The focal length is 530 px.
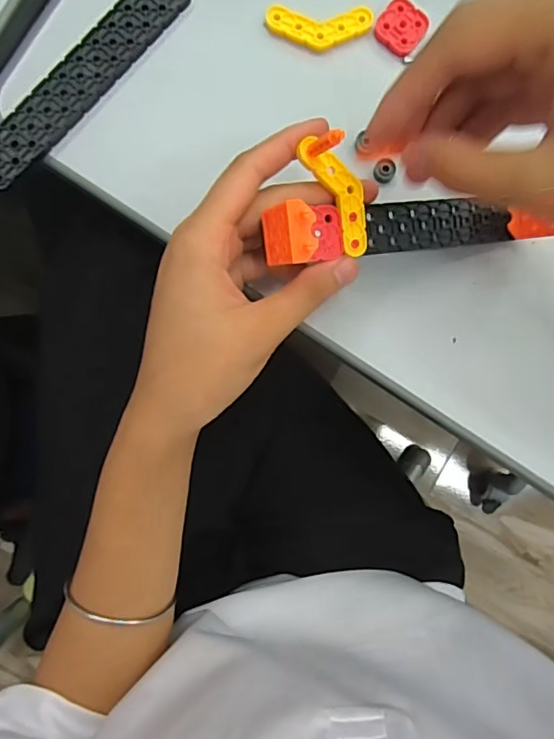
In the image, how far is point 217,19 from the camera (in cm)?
29.8

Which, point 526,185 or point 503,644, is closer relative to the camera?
point 526,185

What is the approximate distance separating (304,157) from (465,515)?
813 mm

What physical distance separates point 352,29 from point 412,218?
0.12 m

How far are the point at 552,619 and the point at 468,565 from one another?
7.28 inches

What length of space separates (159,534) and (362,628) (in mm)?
149

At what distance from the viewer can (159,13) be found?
297mm

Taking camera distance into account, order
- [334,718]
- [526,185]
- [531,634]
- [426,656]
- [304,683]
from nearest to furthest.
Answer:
[526,185], [334,718], [304,683], [426,656], [531,634]

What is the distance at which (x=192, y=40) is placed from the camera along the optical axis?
0.980 feet

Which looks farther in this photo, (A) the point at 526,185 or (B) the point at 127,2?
(B) the point at 127,2

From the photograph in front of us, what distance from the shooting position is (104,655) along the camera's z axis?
303 millimetres

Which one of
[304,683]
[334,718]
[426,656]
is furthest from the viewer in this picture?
[426,656]

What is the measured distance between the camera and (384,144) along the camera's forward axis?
217 mm

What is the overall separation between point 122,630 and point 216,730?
91mm

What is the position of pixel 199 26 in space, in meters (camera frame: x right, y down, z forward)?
(-0.042, -0.188, 0.298)

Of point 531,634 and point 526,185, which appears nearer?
point 526,185

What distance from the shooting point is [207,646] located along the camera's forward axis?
313 mm

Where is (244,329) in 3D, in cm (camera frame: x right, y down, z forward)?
(-1.4, -1.8, 24.2)

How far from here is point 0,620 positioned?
0.53 metres

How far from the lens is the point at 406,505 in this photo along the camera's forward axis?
1.493ft

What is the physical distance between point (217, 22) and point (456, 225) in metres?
0.17

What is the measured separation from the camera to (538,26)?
15.6 centimetres

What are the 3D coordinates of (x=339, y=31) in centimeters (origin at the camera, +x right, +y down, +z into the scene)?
(3.5, -18.7, 29.5)
